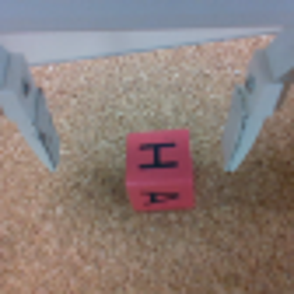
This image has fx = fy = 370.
Tell me how wide the pink block seen at column 159, row 166 is. Use meters. Just the number.

0.033

Distance of the pink block seen at column 159, row 166 from the lens? Use meters. Just the number.

0.194

